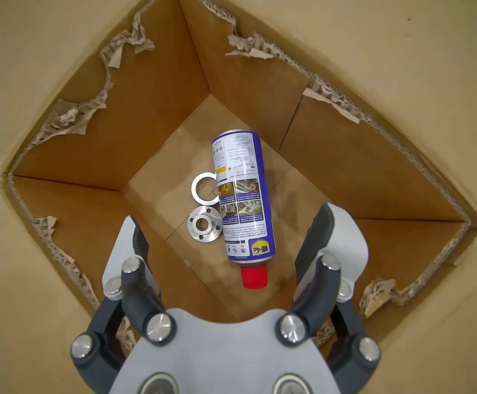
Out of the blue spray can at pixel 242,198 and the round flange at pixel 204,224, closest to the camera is the blue spray can.
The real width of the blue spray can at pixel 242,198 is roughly 0.059m.
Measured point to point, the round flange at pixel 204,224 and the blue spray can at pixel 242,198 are 0.103m apart.
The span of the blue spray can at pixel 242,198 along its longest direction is 0.189m.
